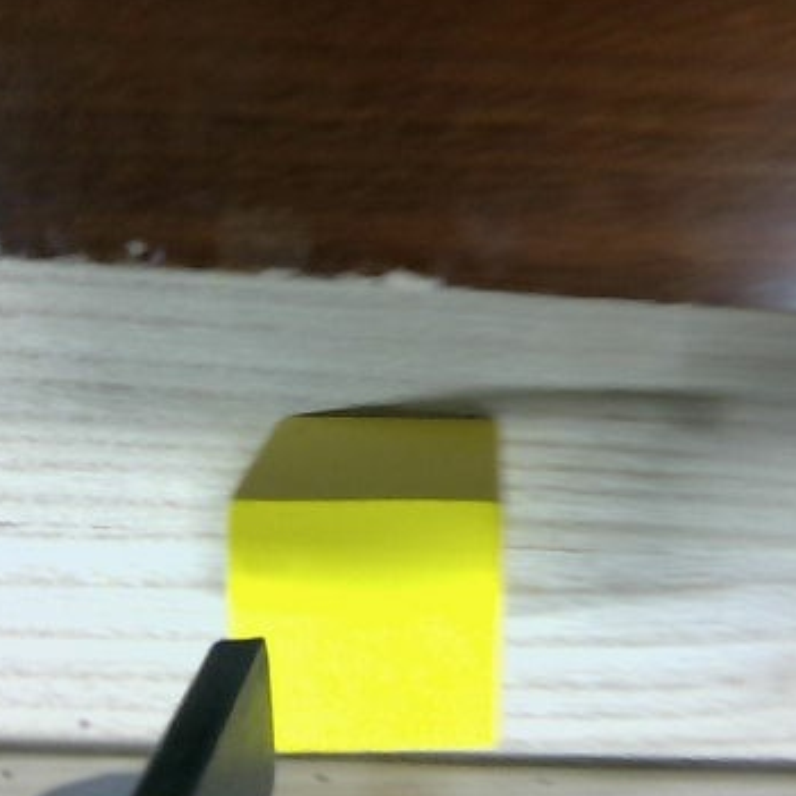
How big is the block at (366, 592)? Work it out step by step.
Physical span ≈ 7.2 cm
Edge pixels: (366, 407), (366, 751)
Span in pixels = 751 - 407 = 344 px
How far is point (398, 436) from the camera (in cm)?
22.2
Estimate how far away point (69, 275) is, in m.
0.23
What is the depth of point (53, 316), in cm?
23.0
